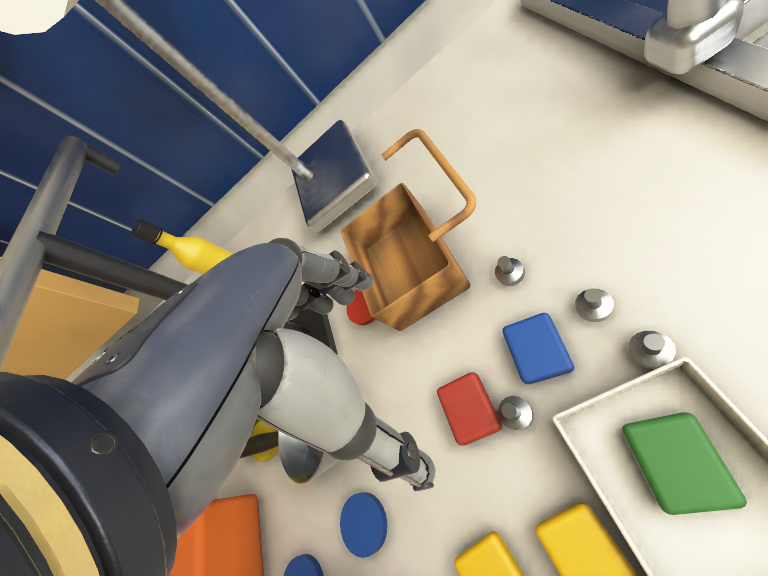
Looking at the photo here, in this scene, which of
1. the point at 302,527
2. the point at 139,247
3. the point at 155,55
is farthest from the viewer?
the point at 139,247

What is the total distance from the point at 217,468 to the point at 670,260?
343 millimetres

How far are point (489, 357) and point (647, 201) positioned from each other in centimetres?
20.1

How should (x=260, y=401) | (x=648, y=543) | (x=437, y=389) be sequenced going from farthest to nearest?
1. (x=437, y=389)
2. (x=648, y=543)
3. (x=260, y=401)

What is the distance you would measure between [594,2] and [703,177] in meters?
0.253

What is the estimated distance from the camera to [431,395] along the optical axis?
1.099 feet

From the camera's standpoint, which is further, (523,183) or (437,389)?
(523,183)

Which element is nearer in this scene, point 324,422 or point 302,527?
point 324,422

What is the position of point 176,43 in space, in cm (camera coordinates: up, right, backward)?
(42.3, -35.9, -56.1)

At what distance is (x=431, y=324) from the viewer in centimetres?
36.5

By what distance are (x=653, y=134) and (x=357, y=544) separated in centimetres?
48.7

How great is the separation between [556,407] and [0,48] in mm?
907

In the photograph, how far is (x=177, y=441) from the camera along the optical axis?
64mm

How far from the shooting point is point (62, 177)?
10.91 inches

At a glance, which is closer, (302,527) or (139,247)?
(302,527)

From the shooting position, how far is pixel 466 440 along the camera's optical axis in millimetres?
287

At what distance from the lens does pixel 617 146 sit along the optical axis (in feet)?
1.068

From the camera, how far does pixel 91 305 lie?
620mm

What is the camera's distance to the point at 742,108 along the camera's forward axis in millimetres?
277

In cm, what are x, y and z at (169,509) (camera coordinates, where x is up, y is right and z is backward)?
(-4.1, -4.0, -6.0)

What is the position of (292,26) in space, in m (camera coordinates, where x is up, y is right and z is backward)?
(0.478, -0.167, -0.592)

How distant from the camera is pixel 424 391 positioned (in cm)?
34.1

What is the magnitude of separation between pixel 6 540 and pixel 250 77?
0.769m
